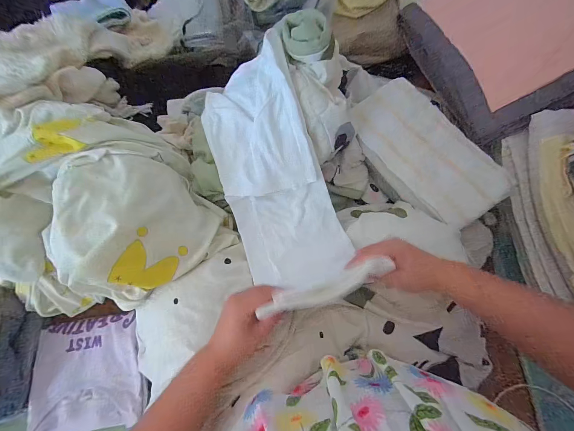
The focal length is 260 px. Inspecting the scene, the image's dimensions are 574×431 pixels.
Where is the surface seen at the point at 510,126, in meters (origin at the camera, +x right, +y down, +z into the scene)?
(0.472, -0.189, 0.550)

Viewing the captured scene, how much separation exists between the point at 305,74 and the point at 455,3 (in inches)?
26.20

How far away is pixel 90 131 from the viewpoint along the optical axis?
0.444 metres

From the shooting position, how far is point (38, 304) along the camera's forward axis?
0.509 meters

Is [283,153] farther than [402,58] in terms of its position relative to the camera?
No

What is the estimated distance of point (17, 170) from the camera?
430 mm

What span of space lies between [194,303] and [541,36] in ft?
3.222

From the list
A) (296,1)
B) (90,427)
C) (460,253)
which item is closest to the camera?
(460,253)

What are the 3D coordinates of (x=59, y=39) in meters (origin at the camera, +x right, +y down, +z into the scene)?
(-0.504, -0.390, 0.577)

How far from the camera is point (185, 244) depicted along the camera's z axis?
1.422ft

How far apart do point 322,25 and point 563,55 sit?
1.970 ft

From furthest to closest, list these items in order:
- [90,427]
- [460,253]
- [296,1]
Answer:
[296,1] → [90,427] → [460,253]

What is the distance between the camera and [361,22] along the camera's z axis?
0.671 m

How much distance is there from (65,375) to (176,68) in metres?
0.797

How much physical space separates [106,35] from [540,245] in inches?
42.97

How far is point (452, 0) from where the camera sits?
0.777m

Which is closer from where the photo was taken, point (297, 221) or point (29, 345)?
point (297, 221)

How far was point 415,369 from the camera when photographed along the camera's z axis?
27.8cm

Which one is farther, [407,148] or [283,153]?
[407,148]

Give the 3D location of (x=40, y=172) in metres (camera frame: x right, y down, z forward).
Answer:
(-0.423, -0.074, 0.446)

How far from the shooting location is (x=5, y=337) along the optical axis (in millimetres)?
510

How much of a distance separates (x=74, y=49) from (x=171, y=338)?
25.49 inches

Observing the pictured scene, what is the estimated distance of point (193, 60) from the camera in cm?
75.5
